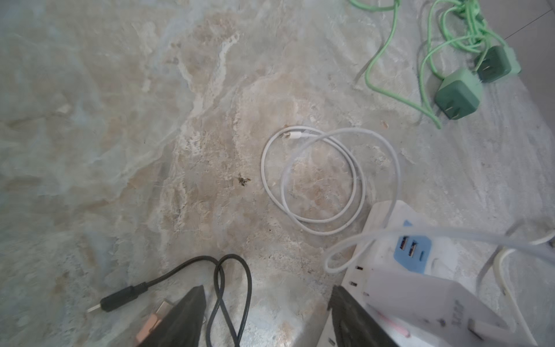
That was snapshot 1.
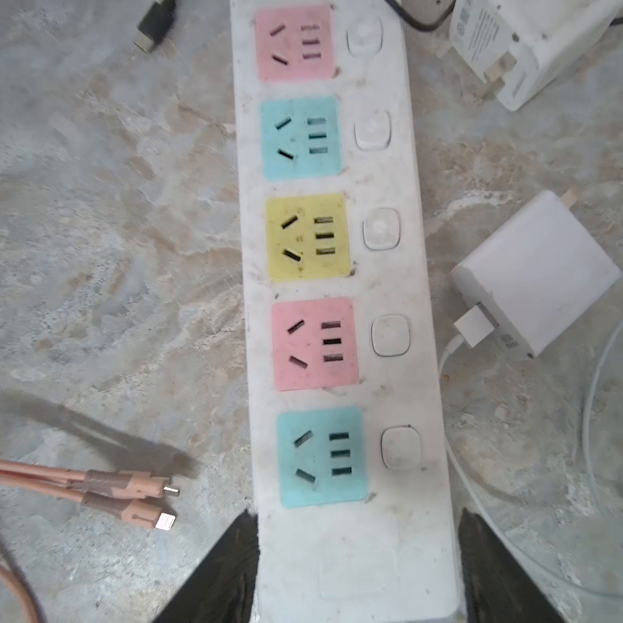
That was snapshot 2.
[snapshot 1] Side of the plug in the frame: right.
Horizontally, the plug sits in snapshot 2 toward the left.
